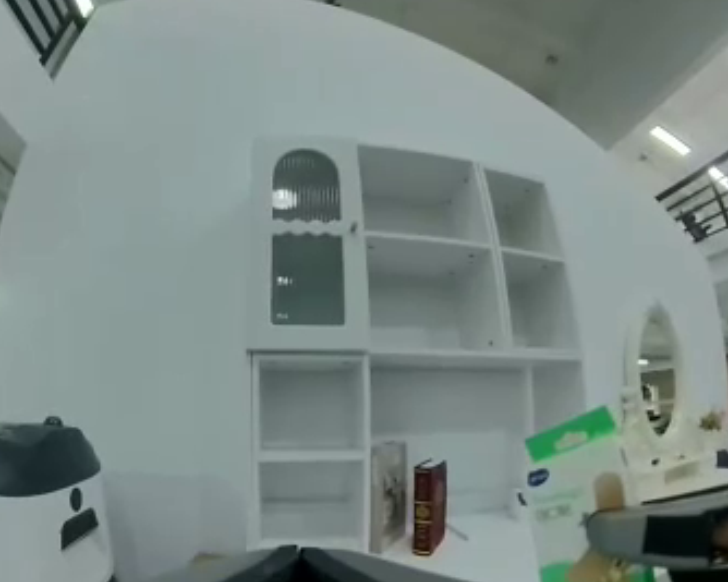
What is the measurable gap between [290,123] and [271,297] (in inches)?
36.22

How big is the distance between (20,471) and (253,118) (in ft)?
4.787

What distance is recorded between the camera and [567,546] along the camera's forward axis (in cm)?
16.9

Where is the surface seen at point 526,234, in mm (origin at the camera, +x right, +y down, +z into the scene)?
(617, -233, 1276)

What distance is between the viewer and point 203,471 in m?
0.830

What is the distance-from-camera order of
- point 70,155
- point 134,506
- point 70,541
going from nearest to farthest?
point 70,541
point 134,506
point 70,155

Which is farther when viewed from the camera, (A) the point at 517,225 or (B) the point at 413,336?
(A) the point at 517,225

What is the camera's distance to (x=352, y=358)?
2.657ft

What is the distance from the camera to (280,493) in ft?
2.777

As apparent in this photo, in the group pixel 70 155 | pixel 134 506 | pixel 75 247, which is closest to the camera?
pixel 134 506

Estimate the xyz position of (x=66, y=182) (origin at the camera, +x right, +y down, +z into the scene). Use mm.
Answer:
(-1218, -562, 1096)

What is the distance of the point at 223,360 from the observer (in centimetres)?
97.2

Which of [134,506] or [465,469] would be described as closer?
[134,506]

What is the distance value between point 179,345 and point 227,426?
1.035 ft

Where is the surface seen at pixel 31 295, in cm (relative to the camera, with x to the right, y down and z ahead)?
(-124.7, -7.4, 89.9)

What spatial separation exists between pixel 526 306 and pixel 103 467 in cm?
163.0

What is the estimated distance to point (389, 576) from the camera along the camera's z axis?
67mm

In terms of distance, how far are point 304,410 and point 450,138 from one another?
52.06 inches

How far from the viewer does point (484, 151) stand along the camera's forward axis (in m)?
1.535

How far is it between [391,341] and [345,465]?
437 millimetres

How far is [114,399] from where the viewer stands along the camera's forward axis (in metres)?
0.845

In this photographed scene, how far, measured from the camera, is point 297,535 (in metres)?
0.717

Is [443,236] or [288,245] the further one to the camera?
[443,236]
